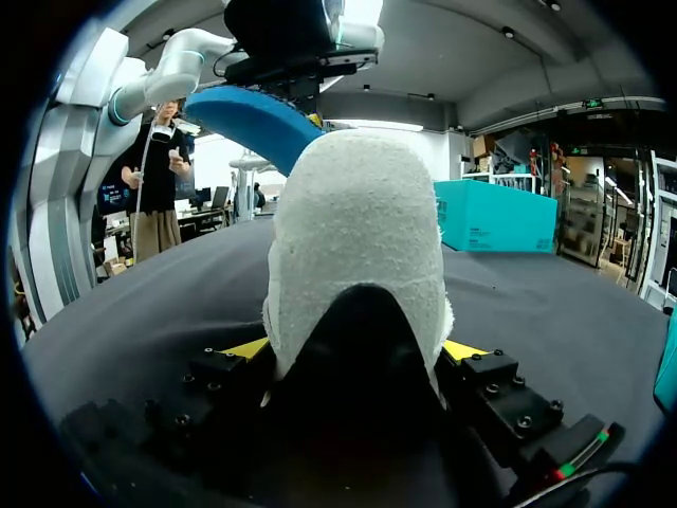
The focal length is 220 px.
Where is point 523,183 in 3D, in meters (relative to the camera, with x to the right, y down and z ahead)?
(2.581, -1.182, 2.551)

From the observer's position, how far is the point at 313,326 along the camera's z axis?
0.072m

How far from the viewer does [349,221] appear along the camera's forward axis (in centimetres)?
7.0

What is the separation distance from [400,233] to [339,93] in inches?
210.85

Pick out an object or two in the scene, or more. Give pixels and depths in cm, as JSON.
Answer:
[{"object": "shoe", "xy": [355, 232], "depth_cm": 7.0}]

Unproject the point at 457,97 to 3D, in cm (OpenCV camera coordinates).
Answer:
(233.3, -370.6, 366.5)

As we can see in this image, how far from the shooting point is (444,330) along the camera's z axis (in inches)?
3.27

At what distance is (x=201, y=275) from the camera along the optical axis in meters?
0.254

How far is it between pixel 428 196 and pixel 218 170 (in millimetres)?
5589

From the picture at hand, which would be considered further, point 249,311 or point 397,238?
point 249,311

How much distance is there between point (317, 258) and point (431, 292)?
4.0cm

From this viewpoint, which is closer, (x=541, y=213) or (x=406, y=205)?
(x=406, y=205)

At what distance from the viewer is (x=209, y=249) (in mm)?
401

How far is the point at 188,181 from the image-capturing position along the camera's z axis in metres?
2.032

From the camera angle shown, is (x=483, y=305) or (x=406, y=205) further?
(x=483, y=305)

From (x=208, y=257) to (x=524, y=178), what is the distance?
148.13 inches

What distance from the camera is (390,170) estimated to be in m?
0.071

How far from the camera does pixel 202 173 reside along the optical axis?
13.502ft
